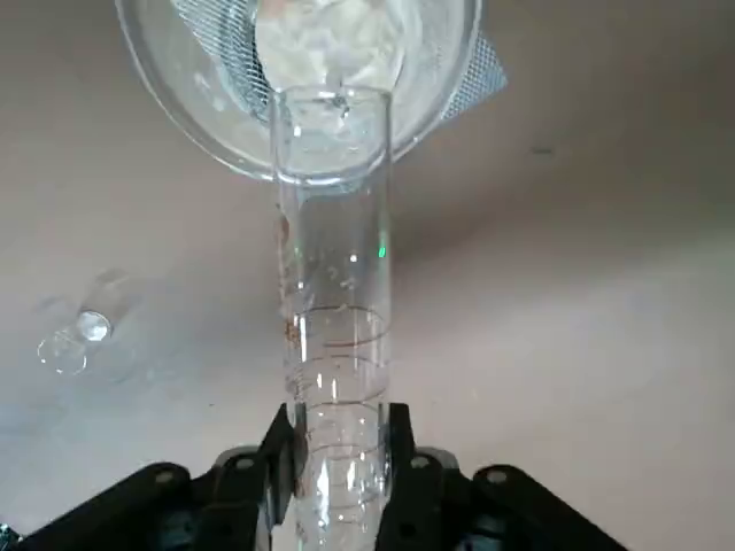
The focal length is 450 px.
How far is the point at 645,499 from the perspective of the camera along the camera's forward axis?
0.546 meters

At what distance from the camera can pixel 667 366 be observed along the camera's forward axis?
46.8 cm

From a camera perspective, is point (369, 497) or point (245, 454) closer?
point (245, 454)

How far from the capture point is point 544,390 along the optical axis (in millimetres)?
473

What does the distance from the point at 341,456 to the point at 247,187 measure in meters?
0.291

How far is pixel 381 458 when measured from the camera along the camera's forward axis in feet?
0.433

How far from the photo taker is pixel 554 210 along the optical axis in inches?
15.52

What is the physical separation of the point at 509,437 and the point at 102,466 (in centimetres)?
45.0

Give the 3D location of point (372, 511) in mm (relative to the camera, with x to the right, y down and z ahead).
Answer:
(1, 70, 135)

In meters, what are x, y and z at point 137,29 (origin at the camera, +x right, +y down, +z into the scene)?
(-0.110, -0.120, 0.209)

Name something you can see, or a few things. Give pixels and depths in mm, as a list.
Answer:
- graduated cylinder (333, 276): 121 mm

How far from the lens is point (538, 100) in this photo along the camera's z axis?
1.171 feet

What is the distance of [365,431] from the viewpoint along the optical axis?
13.0 centimetres

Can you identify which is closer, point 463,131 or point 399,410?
point 399,410

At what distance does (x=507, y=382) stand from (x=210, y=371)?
303mm

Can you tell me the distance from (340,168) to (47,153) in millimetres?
355

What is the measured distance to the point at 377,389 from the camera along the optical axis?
0.129 meters

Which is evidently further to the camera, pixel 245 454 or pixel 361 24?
pixel 361 24
